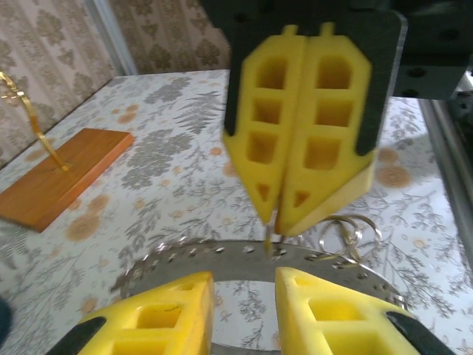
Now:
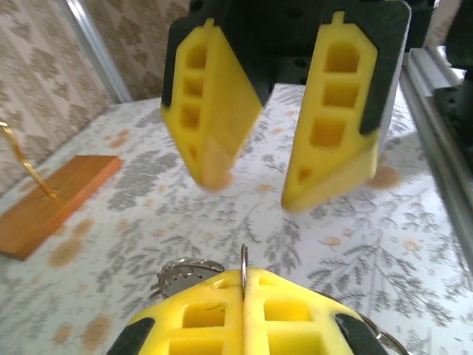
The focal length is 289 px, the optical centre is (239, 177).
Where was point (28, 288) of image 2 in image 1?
[49, 259]
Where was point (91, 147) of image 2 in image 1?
[98, 120]
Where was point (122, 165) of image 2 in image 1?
[134, 142]
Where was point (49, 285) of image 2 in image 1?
[70, 258]
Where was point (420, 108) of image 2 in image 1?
[431, 111]
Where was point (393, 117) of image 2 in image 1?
[406, 118]
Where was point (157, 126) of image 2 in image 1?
[166, 104]
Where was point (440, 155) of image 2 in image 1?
[449, 160]
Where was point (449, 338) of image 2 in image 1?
[451, 328]
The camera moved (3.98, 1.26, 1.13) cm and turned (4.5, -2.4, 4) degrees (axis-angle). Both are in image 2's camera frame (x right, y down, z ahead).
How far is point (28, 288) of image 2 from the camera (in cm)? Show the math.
Match in image 1: (49, 259)
Lens distortion: small
Corrected for the turn = (49, 259) rotated by (-4.5, 2.4, -4) degrees = (68, 294)
Disparity in x = 68 - 28 = 40 px
Pixels from centre = 68 - 239 = -171 px
Depth = (focal length * move right - pixels from centre * move ahead) / disparity = (289 * 3.98 - (-171) * 1.13) / 40 = (1150.22 - (-193.23)) / 40 = 1343.45 / 40 = 33.6 cm
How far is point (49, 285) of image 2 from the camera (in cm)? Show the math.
Match in image 1: (70, 258)
Lens distortion: small
Corrected for the turn = (70, 258) rotated by (-4.5, 2.4, -4) degrees = (88, 292)
Disparity in x = 88 - 49 = 39 px
Pixels from centre = 88 - 239 = -151 px
Depth = (focal length * move right - pixels from centre * move ahead) / disparity = (289 * 3.98 - (-151) * 1.13) / 39 = (1150.22 - (-170.63)) / 39 = 1320.85 / 39 = 33.9 cm
